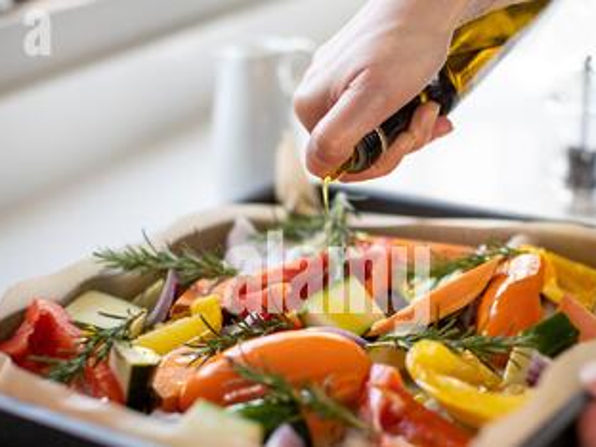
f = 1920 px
In terms of distance to the camera, which is greater: the orange bell pepper seen at (283,361) or the pepper grinder seen at (583,134)? Answer in a sentence.
Answer: The pepper grinder is farther.
